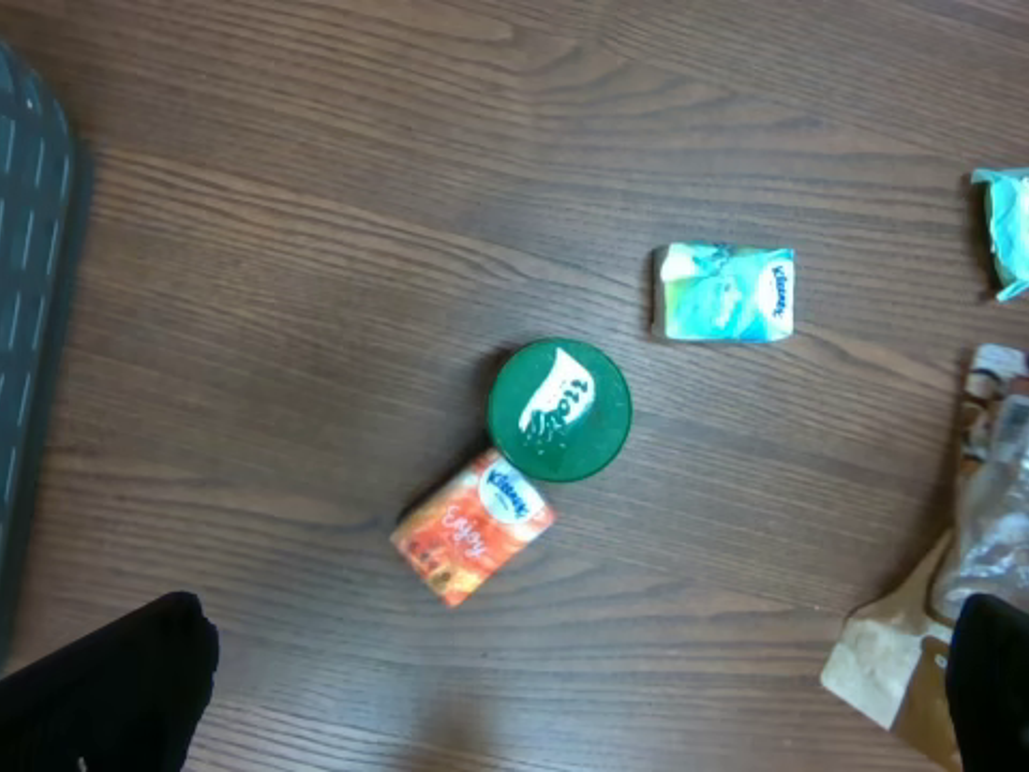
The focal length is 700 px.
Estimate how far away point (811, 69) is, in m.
0.41
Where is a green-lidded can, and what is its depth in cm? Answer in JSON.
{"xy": [560, 410], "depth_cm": 30.7}
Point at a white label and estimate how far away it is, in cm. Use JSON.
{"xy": [509, 494], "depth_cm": 36.6}
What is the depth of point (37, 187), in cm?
30.1
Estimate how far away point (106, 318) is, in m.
0.37
